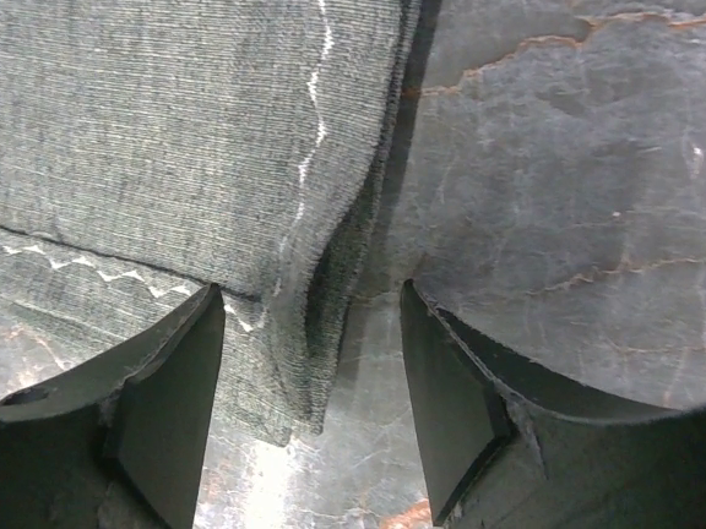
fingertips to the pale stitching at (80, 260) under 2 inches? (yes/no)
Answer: no
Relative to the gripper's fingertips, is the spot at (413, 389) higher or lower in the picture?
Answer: lower
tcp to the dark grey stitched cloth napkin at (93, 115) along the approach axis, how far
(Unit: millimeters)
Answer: approximately 56 millimeters
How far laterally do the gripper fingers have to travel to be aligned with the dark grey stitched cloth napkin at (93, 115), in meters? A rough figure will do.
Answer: left: 0.07 meters
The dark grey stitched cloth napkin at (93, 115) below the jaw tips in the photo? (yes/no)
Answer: no
